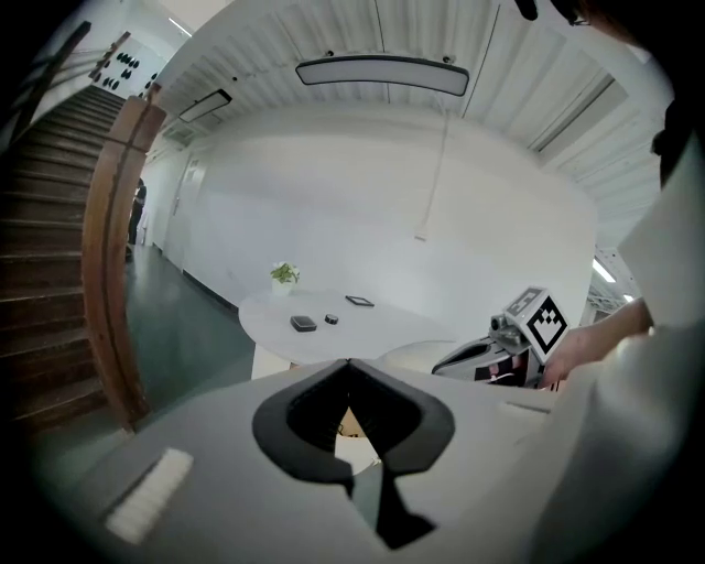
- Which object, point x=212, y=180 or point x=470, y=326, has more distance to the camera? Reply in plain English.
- Looking at point x=212, y=180 and point x=470, y=326, the one further back is point x=212, y=180.
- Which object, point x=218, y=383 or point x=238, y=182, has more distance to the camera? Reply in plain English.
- Looking at point x=218, y=383 and point x=238, y=182, the one further back is point x=238, y=182.
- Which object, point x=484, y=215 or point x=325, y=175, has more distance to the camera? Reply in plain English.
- Looking at point x=484, y=215 and point x=325, y=175, the one further back is point x=325, y=175.
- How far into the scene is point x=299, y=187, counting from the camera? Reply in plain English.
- From the look of it, point x=299, y=187 is 1.41 meters from the camera.
